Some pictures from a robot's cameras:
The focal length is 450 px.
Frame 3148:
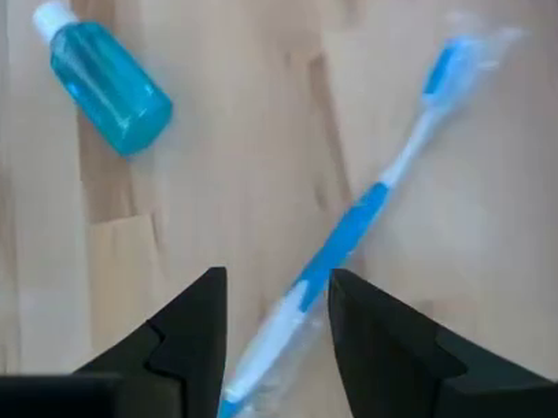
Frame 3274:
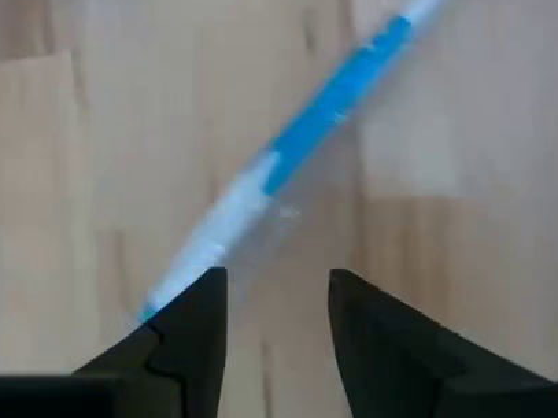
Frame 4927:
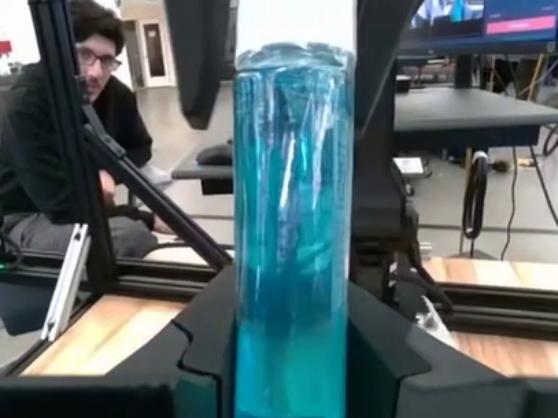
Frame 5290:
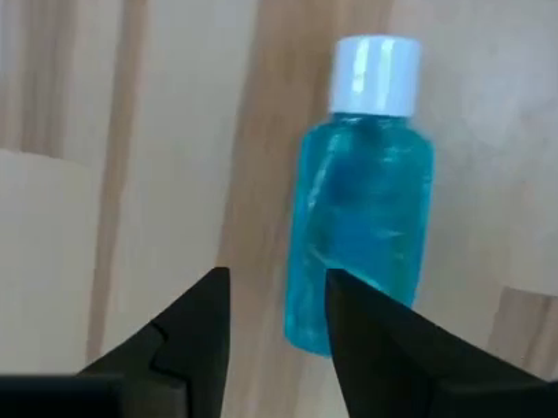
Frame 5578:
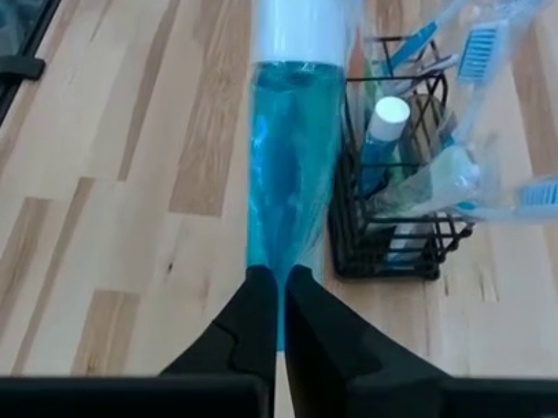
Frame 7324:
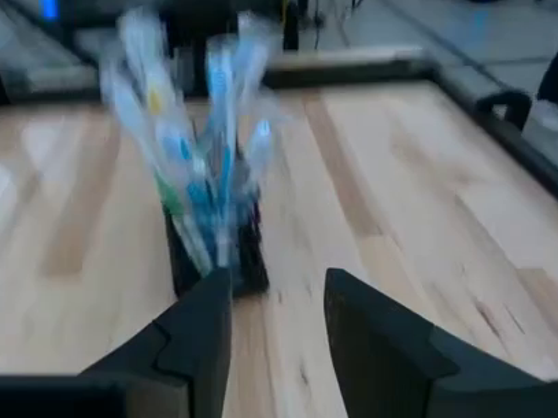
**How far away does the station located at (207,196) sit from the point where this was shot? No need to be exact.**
32 cm

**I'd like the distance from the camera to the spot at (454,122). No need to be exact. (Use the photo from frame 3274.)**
13 cm

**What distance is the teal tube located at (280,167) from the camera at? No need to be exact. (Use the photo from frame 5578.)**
10 cm

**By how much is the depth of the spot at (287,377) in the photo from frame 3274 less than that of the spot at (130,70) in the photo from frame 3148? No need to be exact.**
7 cm

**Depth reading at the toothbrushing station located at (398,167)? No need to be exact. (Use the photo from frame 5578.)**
32 cm

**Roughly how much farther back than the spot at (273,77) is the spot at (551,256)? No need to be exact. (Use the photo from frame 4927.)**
240 cm

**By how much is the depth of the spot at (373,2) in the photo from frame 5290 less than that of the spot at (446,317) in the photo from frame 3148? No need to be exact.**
4 cm

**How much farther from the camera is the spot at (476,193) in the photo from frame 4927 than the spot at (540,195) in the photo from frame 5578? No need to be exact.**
115 cm

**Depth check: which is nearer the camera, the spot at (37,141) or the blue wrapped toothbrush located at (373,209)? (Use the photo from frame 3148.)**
the blue wrapped toothbrush located at (373,209)

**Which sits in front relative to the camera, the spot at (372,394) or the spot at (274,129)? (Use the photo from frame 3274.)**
the spot at (372,394)

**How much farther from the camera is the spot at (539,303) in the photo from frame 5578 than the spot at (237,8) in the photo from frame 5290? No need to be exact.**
21 cm

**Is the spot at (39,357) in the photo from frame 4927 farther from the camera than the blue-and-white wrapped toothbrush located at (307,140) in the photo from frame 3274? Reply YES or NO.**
YES

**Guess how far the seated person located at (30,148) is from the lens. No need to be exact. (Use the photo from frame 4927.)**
114 cm

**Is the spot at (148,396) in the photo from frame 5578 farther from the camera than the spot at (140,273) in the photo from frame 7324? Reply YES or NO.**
NO

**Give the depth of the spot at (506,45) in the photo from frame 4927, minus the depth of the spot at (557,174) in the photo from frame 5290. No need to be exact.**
65 cm

